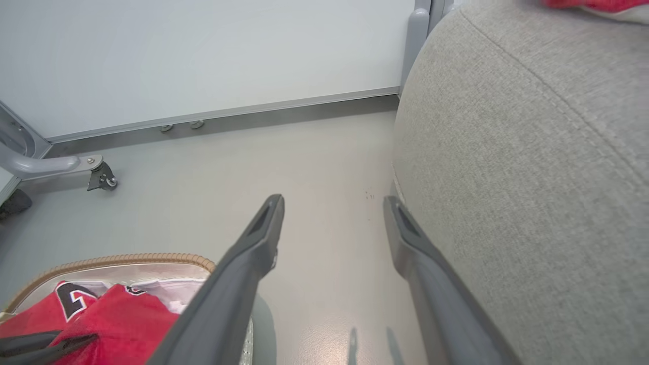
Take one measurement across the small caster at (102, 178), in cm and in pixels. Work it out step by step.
Actual size ≈ 6.7 cm
Endpoints: (102, 161), (102, 188)
Size in the image = 188 - 161 = 27 px
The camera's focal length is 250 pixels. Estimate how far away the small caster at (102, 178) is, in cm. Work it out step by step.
Distance = focal length × actual size / size in the image = 250 × 6.7 / 27 = 62.0 cm
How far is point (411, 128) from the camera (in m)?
0.29
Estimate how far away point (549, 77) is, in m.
0.15
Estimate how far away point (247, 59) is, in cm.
53.9
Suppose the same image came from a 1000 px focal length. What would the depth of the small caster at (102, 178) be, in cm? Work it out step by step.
Distance = focal length × actual size / size in the image = 1000 × 6.7 / 27 = 248.1 cm
